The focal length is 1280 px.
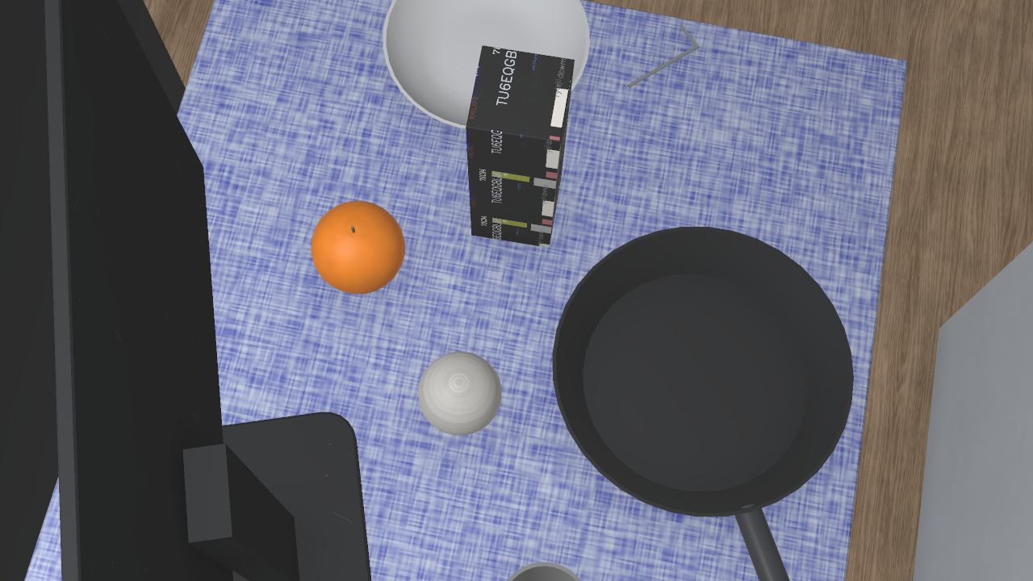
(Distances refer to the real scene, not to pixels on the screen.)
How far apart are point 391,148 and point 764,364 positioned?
0.373 metres

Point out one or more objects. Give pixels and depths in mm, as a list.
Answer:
- bowl [454,39]: 1161 mm
- box [516,144]: 919 mm

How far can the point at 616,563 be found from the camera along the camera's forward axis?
101.4 centimetres

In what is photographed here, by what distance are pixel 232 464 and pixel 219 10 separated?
0.547 meters

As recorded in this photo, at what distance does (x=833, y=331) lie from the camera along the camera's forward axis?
103.9 centimetres

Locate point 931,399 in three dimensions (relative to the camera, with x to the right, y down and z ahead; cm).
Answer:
(57.0, 14.9, 176.3)

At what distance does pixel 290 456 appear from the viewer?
102.8 centimetres

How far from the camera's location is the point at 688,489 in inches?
40.54

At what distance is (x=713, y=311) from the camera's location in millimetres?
1079

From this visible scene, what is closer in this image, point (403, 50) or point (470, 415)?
point (470, 415)

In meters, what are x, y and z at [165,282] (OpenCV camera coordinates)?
(-0.212, -0.005, 0.775)

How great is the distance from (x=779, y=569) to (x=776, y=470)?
0.093m

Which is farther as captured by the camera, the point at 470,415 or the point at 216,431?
the point at 470,415

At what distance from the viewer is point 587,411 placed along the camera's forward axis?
1.048 meters

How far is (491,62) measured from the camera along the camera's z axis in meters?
0.924

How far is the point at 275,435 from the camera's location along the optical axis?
3.391 feet

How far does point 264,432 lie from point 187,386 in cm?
24.0

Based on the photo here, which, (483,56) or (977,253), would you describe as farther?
(977,253)
